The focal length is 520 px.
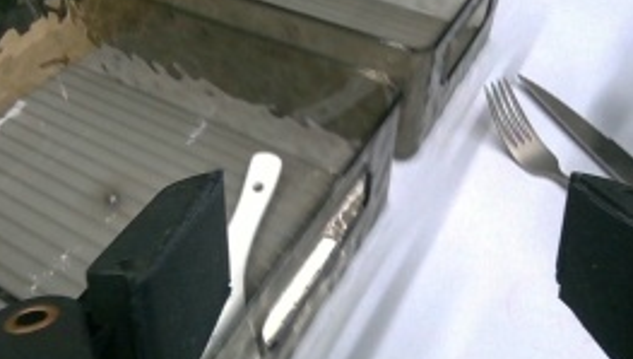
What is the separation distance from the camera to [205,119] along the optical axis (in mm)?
324

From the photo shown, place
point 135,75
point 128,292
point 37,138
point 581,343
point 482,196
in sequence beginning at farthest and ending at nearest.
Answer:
point 135,75 > point 37,138 > point 482,196 > point 581,343 > point 128,292

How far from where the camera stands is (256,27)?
27.5cm

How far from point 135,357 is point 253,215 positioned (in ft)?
0.658

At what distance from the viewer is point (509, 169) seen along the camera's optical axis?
11.50 inches

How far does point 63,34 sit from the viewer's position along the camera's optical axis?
35.2 centimetres

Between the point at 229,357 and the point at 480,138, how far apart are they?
0.208 meters

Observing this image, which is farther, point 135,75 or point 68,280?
point 135,75

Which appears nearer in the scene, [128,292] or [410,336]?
[128,292]

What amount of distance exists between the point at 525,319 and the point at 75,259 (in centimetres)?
21.6

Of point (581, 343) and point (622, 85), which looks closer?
point (581, 343)

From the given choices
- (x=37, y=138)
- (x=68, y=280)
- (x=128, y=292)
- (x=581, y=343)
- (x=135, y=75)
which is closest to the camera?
(x=128, y=292)

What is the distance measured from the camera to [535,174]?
28.8cm

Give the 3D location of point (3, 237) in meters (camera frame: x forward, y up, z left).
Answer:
(0.271, -0.029, 0.156)

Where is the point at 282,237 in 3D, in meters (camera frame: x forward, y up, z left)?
(0.266, -0.029, 0.016)

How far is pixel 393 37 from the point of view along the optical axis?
37.7cm

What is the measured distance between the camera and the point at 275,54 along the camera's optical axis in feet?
0.839

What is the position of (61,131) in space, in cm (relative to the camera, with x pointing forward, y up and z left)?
(32.0, 2.9, 15.1)

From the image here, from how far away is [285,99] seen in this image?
0.276m

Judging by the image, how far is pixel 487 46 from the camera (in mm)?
366

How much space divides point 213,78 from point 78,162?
0.090 meters

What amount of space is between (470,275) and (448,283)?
1.2 centimetres

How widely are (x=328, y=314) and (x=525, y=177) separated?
0.452 feet
